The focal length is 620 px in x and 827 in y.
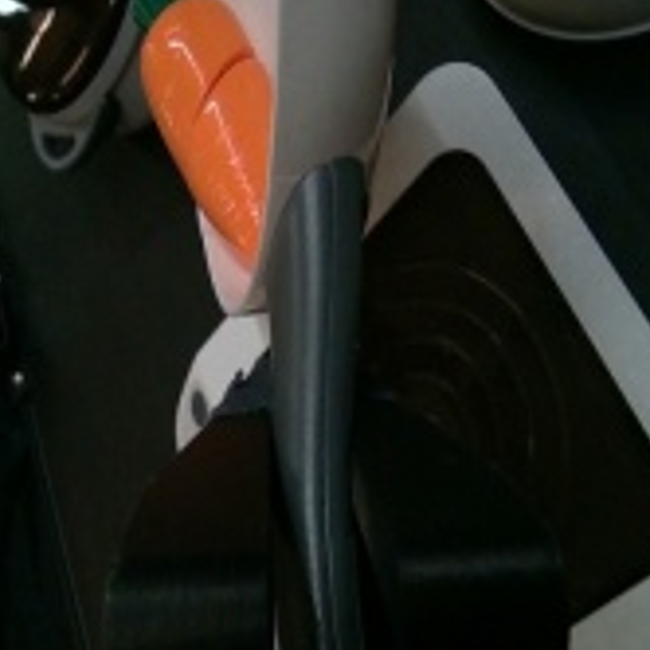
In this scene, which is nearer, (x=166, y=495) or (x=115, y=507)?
(x=166, y=495)

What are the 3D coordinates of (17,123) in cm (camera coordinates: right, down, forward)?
(-21.9, -10.8, 41.7)

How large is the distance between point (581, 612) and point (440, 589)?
0.450 feet

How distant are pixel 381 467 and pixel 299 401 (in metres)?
0.01

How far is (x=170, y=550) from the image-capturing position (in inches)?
2.94

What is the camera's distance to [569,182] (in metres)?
0.21

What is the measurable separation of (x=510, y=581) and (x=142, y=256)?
0.934 feet

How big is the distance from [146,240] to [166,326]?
0.04 meters

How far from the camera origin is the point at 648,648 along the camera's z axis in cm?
17.9

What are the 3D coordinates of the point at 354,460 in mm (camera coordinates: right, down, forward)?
(4, 16, 96)

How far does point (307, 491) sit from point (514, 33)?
181 mm

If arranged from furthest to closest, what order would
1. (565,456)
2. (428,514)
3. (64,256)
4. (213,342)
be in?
(64,256) > (213,342) > (565,456) > (428,514)

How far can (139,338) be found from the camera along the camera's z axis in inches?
12.72

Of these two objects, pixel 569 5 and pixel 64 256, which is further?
pixel 64 256

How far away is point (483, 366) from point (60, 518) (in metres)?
0.26

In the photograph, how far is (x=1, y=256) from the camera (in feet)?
1.35

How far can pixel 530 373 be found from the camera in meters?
0.20

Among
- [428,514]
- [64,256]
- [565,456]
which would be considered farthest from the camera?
[64,256]

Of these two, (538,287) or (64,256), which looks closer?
(538,287)

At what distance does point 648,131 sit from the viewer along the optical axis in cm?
20.1

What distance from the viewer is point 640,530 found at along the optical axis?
18.3 centimetres

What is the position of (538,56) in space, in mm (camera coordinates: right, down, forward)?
(74, -70, 221)

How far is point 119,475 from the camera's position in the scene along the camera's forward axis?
0.32 m
